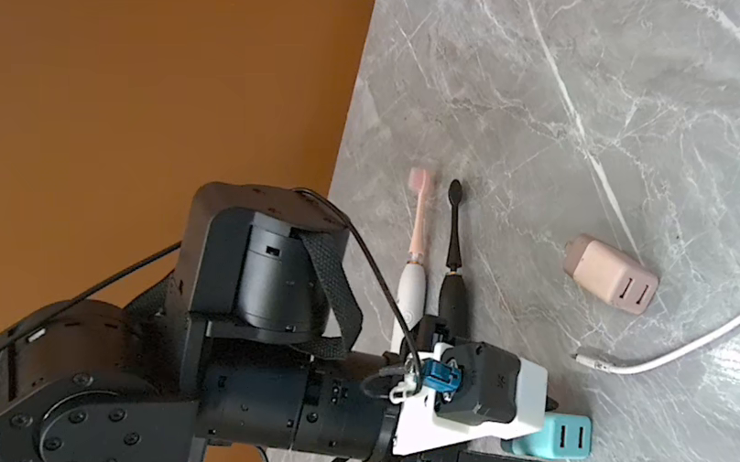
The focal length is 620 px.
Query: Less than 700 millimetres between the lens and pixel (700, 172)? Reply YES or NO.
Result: YES
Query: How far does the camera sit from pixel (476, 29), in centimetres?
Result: 59.6 centimetres
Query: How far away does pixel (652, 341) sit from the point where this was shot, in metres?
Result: 0.343 metres
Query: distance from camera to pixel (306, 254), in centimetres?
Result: 31.7 centimetres
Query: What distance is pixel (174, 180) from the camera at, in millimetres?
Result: 756 millimetres
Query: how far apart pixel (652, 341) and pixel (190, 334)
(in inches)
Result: 9.8 inches
